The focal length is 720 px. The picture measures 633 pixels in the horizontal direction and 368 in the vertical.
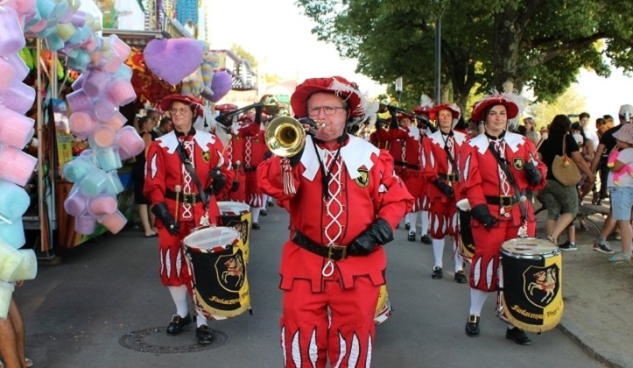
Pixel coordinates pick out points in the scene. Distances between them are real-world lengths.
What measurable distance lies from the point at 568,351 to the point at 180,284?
3215 millimetres

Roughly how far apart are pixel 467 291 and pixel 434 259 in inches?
41.0

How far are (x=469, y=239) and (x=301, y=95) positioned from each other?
3864mm

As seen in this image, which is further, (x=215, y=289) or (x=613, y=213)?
(x=613, y=213)

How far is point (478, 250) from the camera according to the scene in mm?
6151

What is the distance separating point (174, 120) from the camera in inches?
238

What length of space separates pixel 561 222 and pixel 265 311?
496 cm

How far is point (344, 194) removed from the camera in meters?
3.97

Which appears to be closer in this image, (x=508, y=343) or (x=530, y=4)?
(x=508, y=343)

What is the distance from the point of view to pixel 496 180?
6.02 metres

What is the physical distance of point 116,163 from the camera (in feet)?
23.3

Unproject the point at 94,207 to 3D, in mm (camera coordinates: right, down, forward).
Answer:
(-2169, 226, 6888)

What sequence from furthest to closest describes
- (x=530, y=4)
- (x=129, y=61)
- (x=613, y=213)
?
(x=530, y=4) > (x=129, y=61) > (x=613, y=213)

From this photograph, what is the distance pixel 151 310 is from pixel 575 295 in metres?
4.29

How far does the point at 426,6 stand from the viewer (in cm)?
1268

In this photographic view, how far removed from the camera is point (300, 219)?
404 centimetres

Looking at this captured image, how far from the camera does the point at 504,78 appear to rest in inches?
595

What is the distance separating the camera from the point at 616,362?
550 cm

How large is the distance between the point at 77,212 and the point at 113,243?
4285mm

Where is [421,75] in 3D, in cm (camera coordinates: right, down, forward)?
(385, -398, 2693)

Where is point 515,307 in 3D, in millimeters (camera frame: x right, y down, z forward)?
(1535, 962, 5698)

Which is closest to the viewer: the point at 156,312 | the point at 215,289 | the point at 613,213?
the point at 215,289

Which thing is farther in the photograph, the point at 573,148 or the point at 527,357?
the point at 573,148
